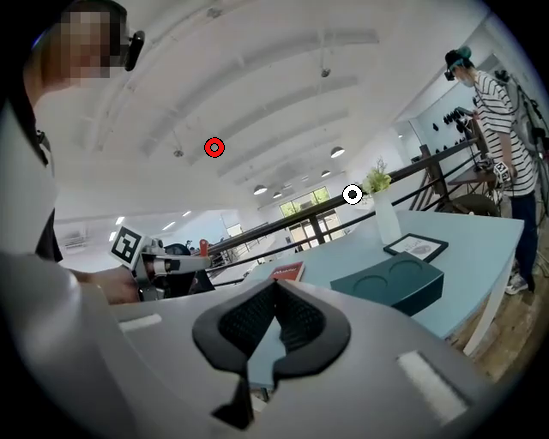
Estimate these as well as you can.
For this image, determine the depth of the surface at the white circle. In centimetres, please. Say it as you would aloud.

Ninety-one centimetres

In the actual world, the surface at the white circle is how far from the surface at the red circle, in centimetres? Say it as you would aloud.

Three hundred ninety-two centimetres

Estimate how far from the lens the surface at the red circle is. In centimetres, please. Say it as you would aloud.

Three hundred thirty-five centimetres

